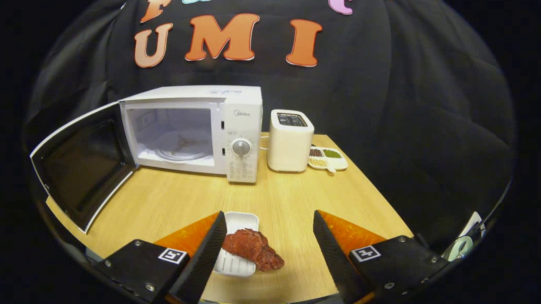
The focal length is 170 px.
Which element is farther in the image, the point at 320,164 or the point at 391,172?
the point at 391,172

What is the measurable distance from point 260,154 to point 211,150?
17.6 centimetres

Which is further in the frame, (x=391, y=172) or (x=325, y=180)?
(x=391, y=172)

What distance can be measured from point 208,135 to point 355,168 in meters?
0.538

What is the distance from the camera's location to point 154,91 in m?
0.440

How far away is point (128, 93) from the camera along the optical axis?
700 mm

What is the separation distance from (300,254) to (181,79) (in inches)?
35.57

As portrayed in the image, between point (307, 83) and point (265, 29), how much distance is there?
365 mm

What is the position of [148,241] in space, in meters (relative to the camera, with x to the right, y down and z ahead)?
(-0.249, 0.216, 0.233)

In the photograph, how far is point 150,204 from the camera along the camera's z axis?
0.330 m

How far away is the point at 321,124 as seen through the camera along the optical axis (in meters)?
0.844

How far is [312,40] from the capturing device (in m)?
0.615

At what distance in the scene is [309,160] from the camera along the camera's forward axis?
55.2cm

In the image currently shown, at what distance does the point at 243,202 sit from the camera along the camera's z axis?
38.3 cm

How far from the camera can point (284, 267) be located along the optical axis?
233mm

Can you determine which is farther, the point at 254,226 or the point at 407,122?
the point at 407,122

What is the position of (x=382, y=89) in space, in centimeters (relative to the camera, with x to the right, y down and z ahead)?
(61.6, -38.1, 72.1)
